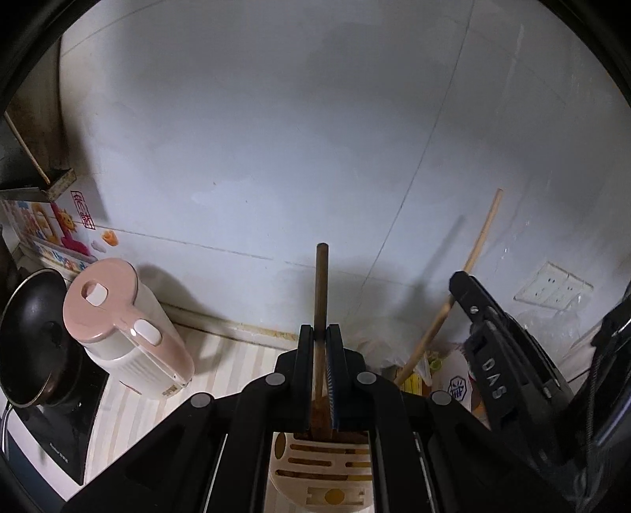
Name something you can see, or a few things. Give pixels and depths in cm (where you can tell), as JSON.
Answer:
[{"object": "slotted cream holder", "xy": [323, 470], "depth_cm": 16.8}, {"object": "dark wooden utensil", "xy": [320, 284]}]

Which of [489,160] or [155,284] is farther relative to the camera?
[155,284]

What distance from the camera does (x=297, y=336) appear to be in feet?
1.416

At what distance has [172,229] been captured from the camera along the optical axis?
26.8 centimetres

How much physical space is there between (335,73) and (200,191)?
177 millimetres

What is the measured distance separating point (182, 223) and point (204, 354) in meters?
0.271

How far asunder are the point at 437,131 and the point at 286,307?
0.314 metres

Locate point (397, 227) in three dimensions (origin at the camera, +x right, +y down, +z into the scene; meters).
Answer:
(0.085, -0.044, 0.245)

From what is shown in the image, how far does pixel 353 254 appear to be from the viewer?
0.279 metres

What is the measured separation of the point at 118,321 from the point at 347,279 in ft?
0.939

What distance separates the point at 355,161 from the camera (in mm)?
197

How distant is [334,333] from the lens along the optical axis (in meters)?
0.113

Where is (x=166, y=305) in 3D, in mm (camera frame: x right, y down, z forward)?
(-307, 74, 415)

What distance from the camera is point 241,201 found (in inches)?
9.25

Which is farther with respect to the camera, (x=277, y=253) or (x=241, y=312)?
(x=241, y=312)

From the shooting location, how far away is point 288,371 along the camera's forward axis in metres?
0.083

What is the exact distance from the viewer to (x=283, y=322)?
40.6 centimetres

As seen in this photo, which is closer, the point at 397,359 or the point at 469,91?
the point at 469,91
